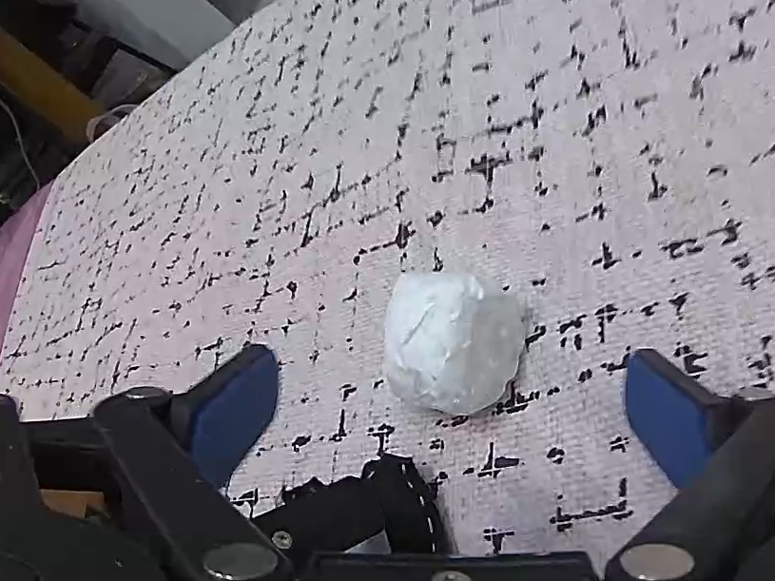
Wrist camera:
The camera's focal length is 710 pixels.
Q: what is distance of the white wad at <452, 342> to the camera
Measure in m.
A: About 0.201 m.
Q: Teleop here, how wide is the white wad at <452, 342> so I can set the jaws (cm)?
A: Approximately 4.4 cm.
